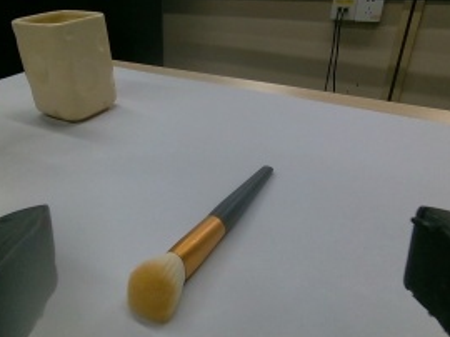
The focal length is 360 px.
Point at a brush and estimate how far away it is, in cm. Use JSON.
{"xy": [160, 274], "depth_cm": 18.8}
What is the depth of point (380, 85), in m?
1.361
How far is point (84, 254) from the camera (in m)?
0.239
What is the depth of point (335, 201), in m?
0.275
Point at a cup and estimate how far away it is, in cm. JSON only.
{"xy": [62, 35], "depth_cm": 36.9}
